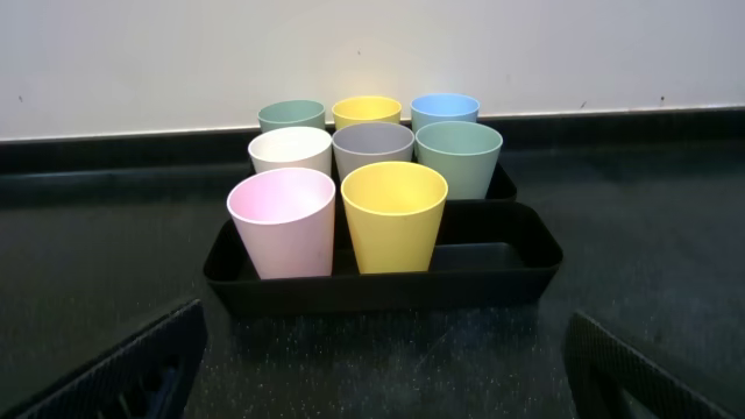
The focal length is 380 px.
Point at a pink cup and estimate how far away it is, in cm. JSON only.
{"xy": [281, 201], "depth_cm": 30.6}
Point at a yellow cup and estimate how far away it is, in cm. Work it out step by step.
Position in the image: (394, 191)
Edge pixels: (393, 161), (398, 272)
Apparent size = sqrt((398 - 393)^2 + (272 - 161)^2) = 111 px
Real size ≈ 8.6 cm
Depth = focal length * real size / apparent size = 380 * 8.6 / 111 = 29.4 cm
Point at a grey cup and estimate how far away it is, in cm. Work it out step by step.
Position in the image: (368, 143)
Edge pixels: (335, 155), (413, 133)
Apparent size = sqrt((413 - 335)^2 + (155 - 133)^2) = 81 px
Real size ≈ 7.5 cm
Depth = focal length * real size / apparent size = 380 * 7.5 / 81 = 35.2 cm
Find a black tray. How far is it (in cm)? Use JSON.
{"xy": [497, 255], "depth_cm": 32.7}
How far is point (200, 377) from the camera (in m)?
0.25
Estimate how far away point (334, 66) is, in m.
0.45
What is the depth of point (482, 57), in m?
0.44
